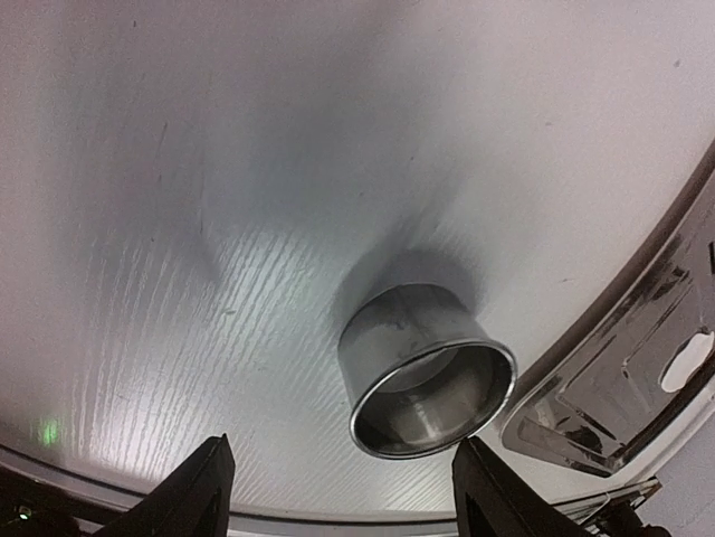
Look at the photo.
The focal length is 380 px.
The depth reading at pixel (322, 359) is 14.4 cm.
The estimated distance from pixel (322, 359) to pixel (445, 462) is 12.8 cm.
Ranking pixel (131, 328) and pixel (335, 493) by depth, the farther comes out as pixel (335, 493).
